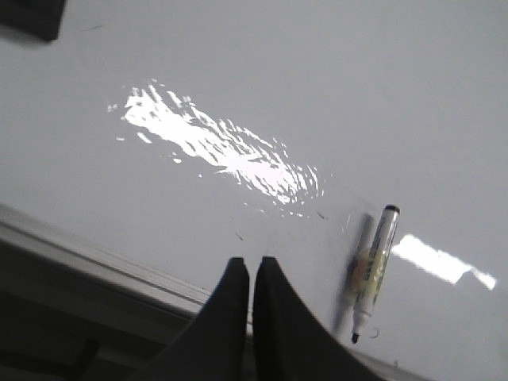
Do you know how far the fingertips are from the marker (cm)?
Something like 25.8 cm.
